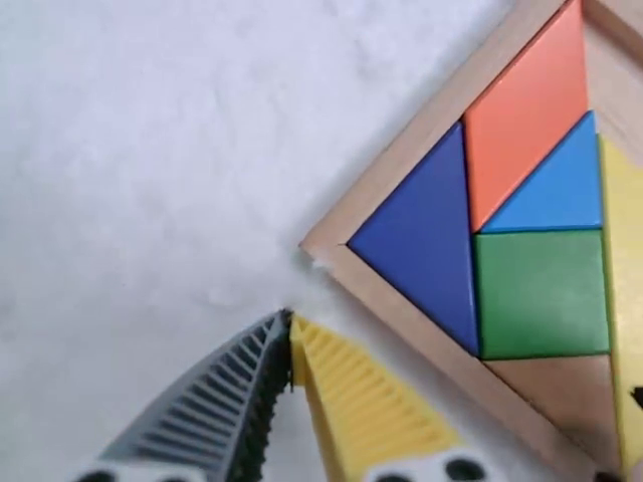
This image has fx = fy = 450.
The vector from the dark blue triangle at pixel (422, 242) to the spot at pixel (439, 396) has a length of 4.6 centimetres.
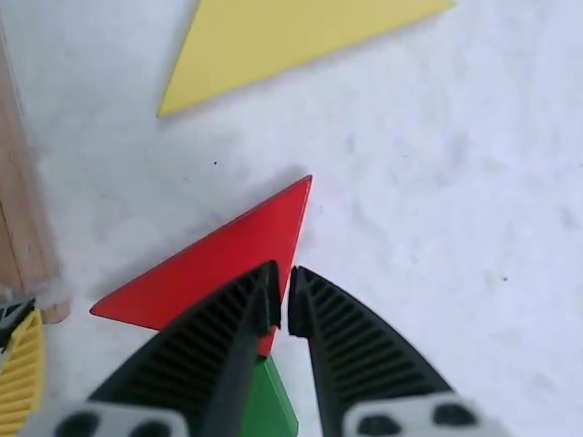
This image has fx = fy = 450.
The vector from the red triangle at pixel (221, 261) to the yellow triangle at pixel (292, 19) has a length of 8.4 centimetres.
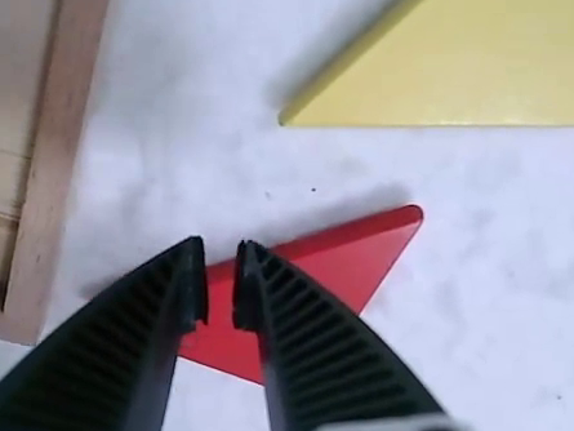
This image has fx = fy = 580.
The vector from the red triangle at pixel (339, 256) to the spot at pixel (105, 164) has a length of 6.8 centimetres.
